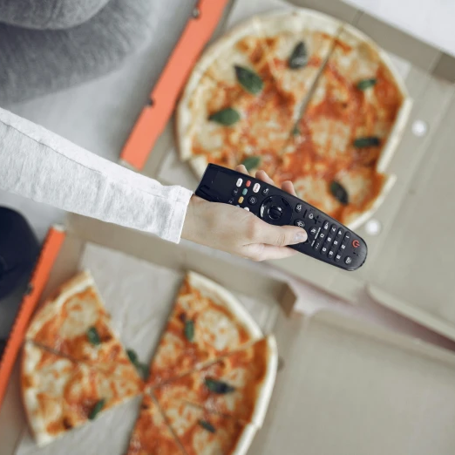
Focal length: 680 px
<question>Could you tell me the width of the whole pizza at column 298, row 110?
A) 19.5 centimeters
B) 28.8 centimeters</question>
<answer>B</answer>
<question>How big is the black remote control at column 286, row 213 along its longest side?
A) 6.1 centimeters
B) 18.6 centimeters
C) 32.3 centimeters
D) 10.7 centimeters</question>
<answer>B</answer>
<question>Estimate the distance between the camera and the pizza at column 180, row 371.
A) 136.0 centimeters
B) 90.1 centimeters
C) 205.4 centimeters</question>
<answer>B</answer>
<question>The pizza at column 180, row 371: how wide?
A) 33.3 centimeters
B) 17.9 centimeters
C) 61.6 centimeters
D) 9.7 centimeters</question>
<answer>A</answer>
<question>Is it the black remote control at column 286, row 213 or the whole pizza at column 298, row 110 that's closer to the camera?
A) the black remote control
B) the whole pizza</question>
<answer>A</answer>
